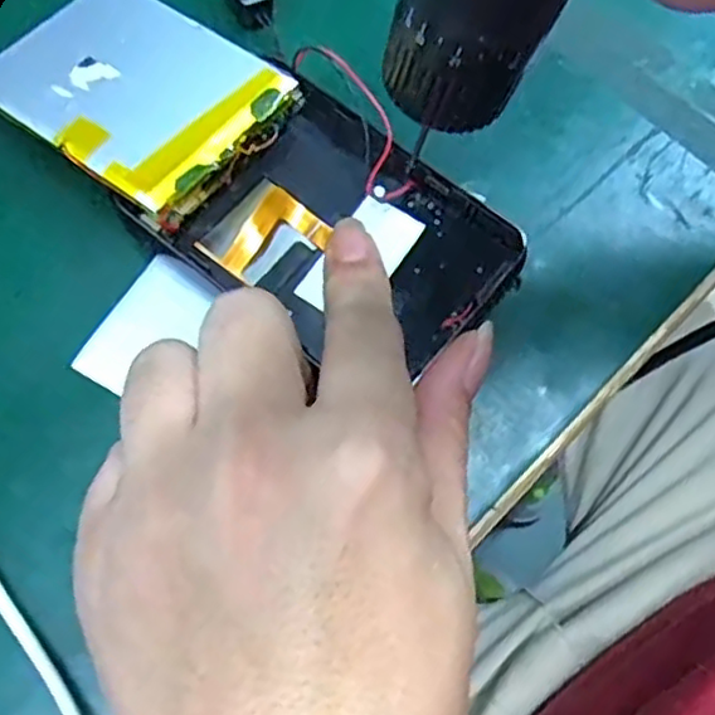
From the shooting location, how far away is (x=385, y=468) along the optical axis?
15.4 centimetres

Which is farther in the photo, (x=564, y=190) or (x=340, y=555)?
(x=564, y=190)

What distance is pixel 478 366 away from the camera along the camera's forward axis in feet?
0.69

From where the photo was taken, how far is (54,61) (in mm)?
230

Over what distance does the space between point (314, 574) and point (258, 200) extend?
0.405 feet

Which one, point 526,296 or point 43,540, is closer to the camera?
point 43,540

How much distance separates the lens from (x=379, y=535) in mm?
152

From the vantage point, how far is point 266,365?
0.17 m

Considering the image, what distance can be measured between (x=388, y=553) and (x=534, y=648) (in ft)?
0.77

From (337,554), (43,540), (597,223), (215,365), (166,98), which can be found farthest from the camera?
(597,223)

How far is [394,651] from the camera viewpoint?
0.15 m

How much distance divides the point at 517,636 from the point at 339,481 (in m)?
0.27

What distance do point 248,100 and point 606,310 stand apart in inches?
4.93

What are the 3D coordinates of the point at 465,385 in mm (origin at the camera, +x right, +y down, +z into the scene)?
(28, 7, 206)

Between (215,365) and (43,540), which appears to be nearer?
(215,365)

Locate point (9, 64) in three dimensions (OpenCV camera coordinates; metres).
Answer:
(-0.104, -0.087, 0.228)

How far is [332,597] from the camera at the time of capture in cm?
14.8

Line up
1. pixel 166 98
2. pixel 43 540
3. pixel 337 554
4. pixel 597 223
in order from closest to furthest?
pixel 337 554
pixel 43 540
pixel 166 98
pixel 597 223

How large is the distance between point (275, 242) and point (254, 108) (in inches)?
1.54

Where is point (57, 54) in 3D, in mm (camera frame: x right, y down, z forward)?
(-91, -92, 232)

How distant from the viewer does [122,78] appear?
0.750ft

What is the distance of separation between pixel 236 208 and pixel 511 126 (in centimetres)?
9.7

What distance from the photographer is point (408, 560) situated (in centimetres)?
15.4
